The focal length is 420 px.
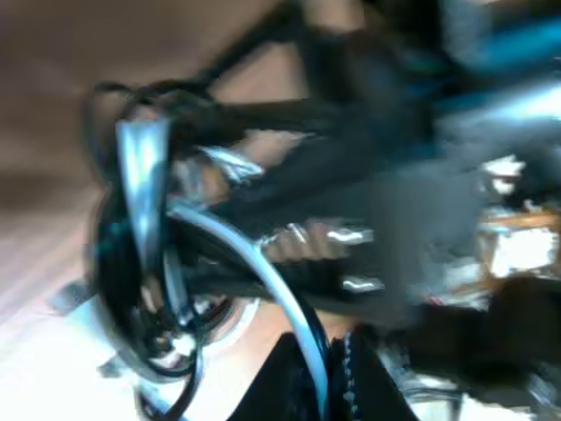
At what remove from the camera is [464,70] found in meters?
0.113

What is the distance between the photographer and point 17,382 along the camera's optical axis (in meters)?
0.195

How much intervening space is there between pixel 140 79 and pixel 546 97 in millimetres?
208

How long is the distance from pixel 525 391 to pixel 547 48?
257 millimetres

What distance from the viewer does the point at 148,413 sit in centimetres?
22.8

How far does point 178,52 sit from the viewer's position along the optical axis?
0.868 feet

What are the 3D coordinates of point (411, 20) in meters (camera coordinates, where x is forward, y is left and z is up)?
(0.120, -0.039, 0.056)

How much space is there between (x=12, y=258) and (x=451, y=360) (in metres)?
0.288

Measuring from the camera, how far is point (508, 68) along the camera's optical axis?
114mm

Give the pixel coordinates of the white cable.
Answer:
[254, 255]

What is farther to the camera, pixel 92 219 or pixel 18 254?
pixel 92 219

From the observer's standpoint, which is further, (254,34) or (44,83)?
(44,83)

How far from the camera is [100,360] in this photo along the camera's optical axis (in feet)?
0.719

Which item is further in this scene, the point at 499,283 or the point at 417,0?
the point at 499,283

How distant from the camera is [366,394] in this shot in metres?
0.066

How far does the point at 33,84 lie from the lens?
20.8cm

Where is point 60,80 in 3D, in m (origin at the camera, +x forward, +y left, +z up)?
(0.216, 0.107, 0.063)

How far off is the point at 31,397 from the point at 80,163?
10.8 centimetres
